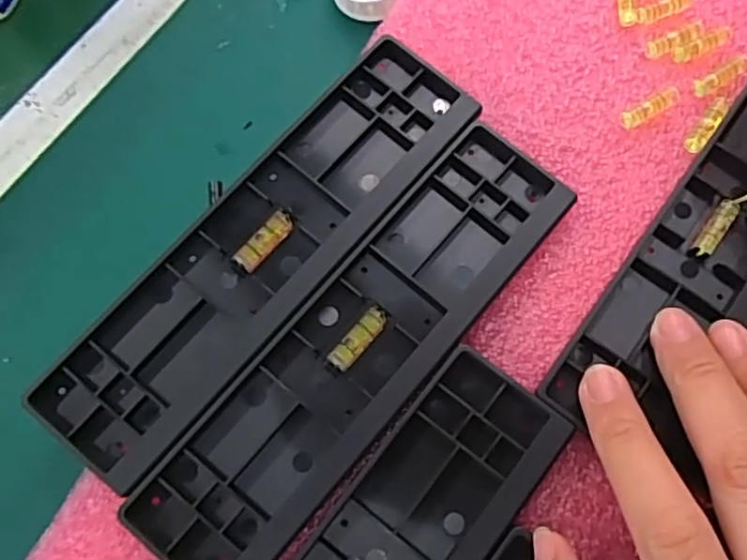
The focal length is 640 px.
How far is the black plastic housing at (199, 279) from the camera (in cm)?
19.9
